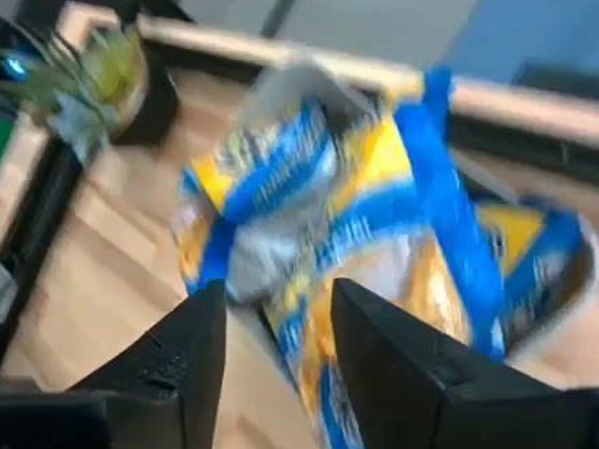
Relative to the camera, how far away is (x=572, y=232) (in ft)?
0.589

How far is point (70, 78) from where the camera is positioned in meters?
0.361

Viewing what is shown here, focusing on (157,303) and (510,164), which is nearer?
(510,164)

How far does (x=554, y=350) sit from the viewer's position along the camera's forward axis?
247 mm

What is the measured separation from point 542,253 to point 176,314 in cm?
15.5

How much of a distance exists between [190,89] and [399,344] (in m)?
0.394

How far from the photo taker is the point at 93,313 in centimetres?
41.6

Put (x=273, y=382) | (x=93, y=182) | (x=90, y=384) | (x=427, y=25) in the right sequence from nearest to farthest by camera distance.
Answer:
(x=90, y=384) → (x=273, y=382) → (x=93, y=182) → (x=427, y=25)

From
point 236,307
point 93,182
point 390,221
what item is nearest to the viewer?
point 390,221

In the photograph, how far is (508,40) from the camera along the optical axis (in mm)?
1143

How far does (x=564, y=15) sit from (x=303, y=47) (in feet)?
2.285

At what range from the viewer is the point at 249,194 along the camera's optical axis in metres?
0.214

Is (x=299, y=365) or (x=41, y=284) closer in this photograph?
(x=299, y=365)

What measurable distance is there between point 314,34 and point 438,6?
375 mm

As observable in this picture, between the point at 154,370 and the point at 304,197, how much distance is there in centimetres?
17.9

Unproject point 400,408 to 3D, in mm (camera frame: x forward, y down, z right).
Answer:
(73, 29, 16)

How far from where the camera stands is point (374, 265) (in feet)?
0.588

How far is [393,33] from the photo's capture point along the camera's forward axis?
51.32 inches

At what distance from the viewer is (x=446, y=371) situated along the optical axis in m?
0.065

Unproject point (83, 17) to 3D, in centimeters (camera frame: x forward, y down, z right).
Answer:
(52.1, -25.9, -26.8)

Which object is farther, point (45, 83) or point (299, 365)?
point (45, 83)

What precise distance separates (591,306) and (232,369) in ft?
0.749

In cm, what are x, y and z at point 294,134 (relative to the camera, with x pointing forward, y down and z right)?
(24.7, -5.0, -0.4)
